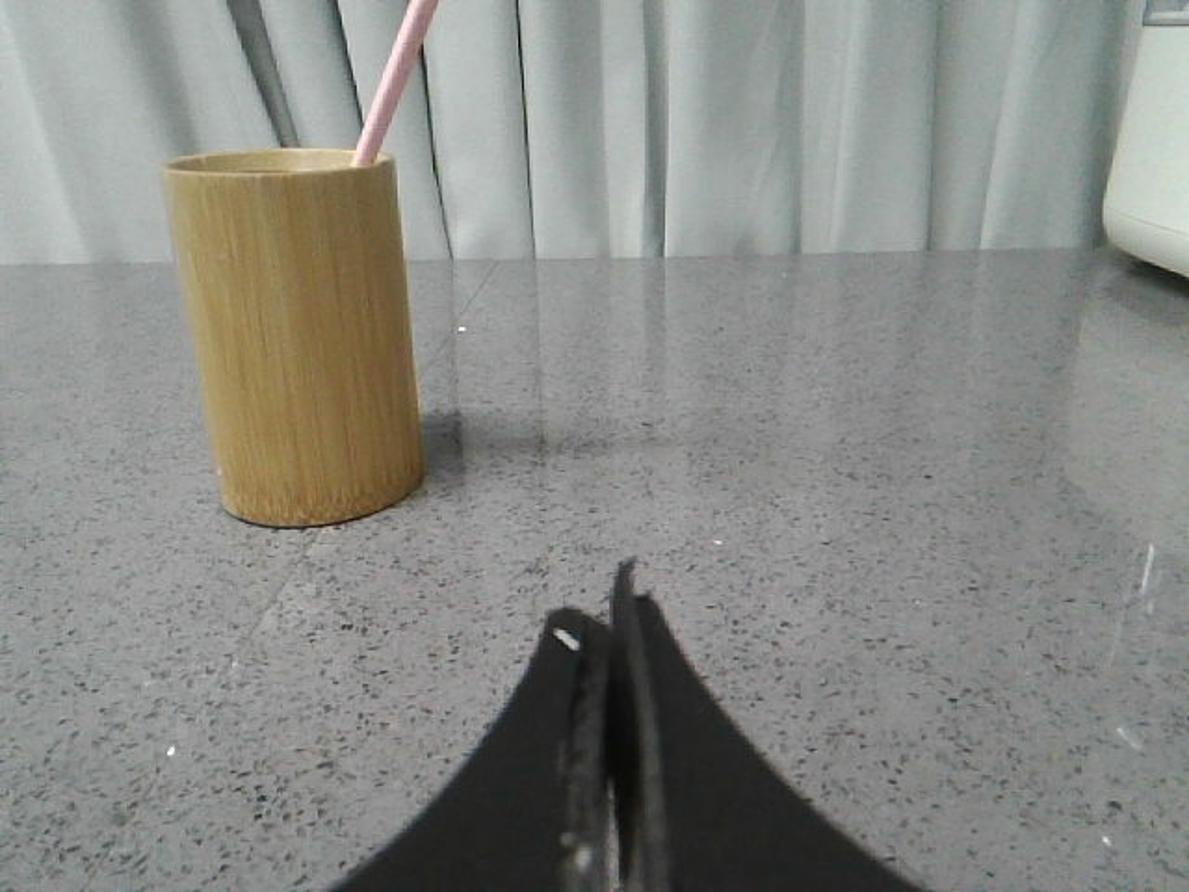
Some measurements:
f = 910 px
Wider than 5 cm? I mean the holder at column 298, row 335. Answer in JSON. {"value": true}
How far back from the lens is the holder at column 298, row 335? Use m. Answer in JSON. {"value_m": 0.318}
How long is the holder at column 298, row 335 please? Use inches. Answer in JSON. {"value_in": 6.0}
